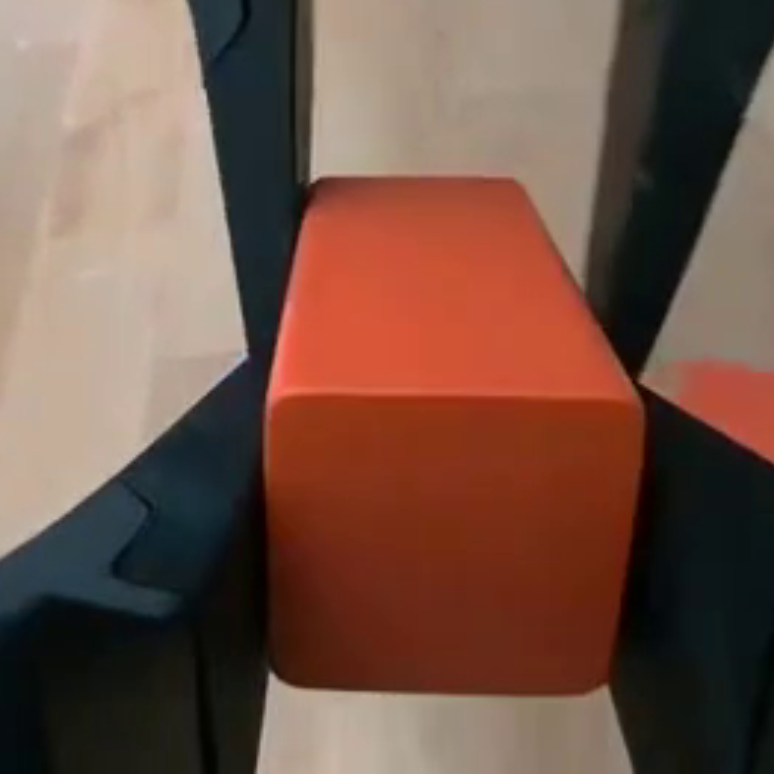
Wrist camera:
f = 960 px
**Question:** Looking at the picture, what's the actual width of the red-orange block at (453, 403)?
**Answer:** Approx. 3.0 cm

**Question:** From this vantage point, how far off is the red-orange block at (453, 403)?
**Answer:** Approx. 7.5 cm

